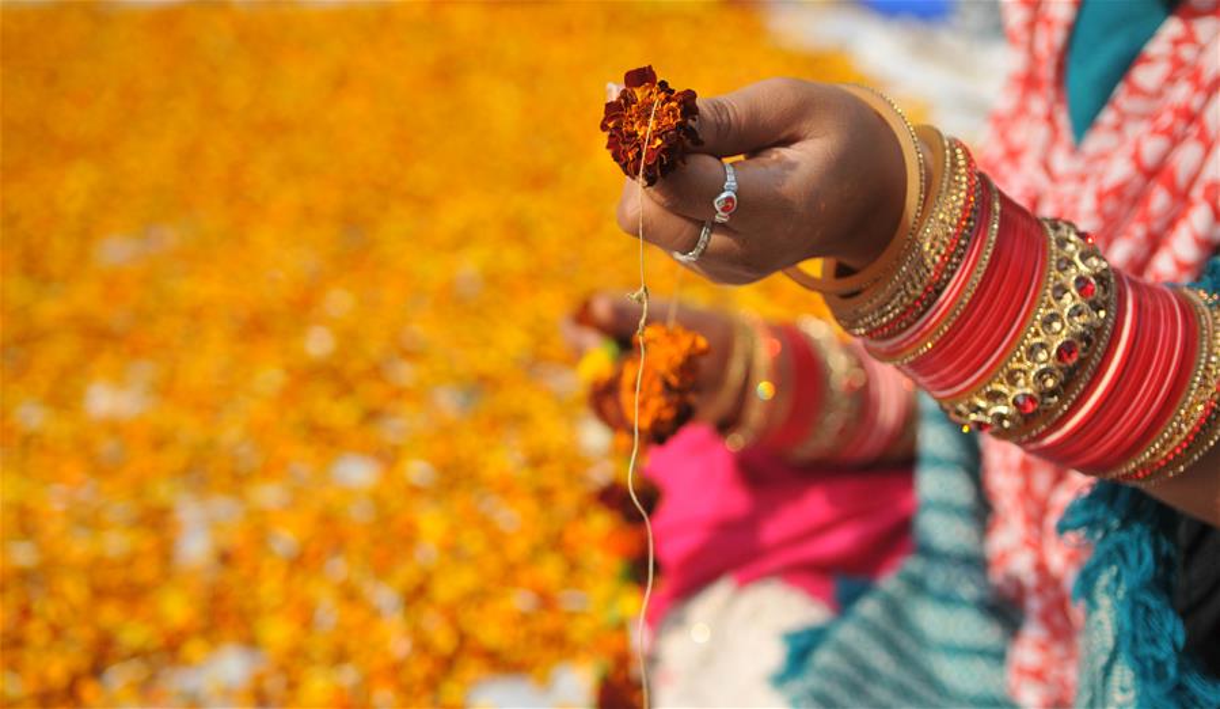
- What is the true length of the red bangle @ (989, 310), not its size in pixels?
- Measured end to end, the red bangle @ (989, 310) is approximately 0.064 meters.
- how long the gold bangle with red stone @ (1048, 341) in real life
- At its longest, the gold bangle with red stone @ (1048, 341) measures roughly 0.067 meters.
